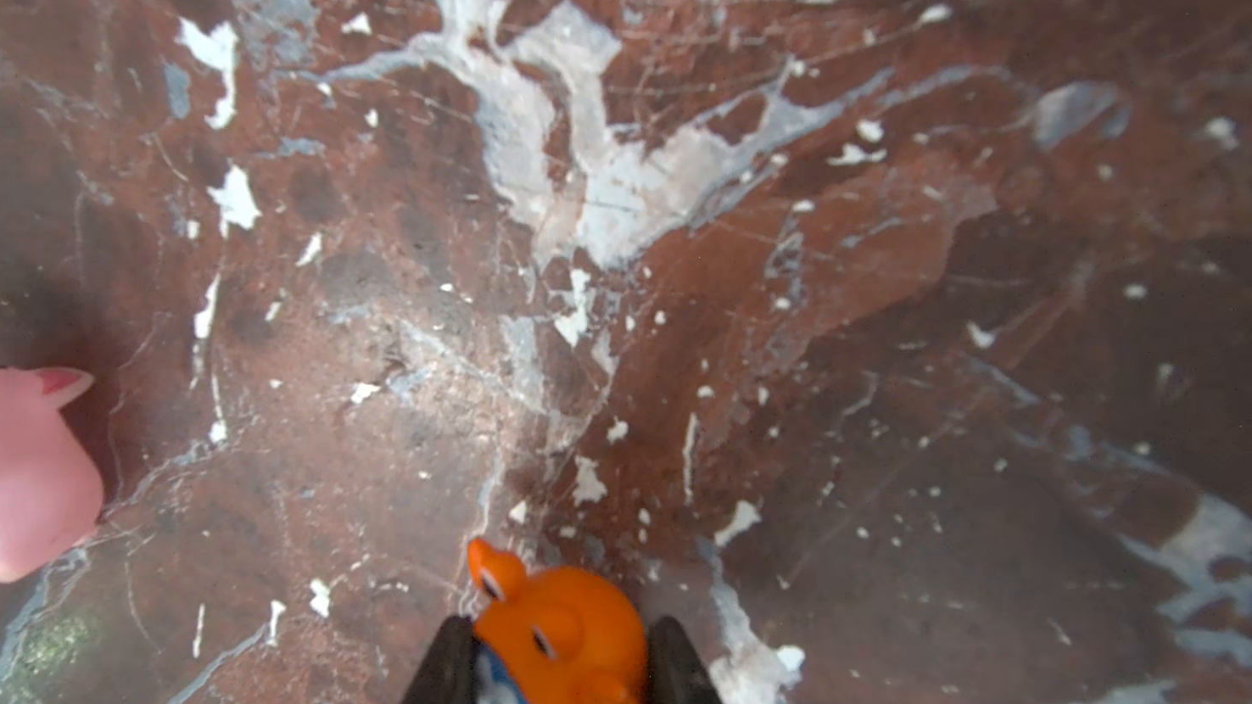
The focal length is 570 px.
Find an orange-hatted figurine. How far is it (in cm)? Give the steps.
Location: (559, 631)
Edges: (478, 681), (646, 674)
Size in pixels = √((646 - 478)² + (681 - 674)²) = 168 px
Real size ≈ 2.3 cm
Depth = focal length · real size / size in pixels = 570 · 2.3 / 168 = 7.8 cm
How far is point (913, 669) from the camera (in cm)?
10.7
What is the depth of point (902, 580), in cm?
10.3
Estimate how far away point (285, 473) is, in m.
0.120
